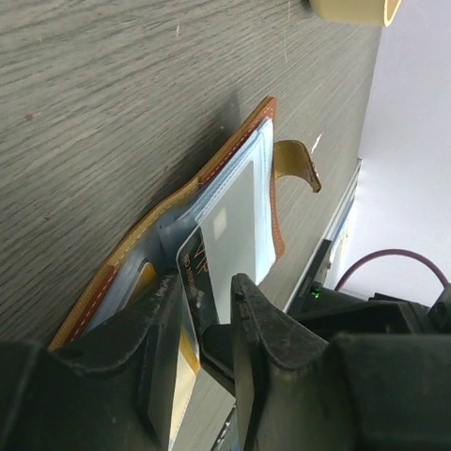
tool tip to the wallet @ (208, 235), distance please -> 0.016 metres
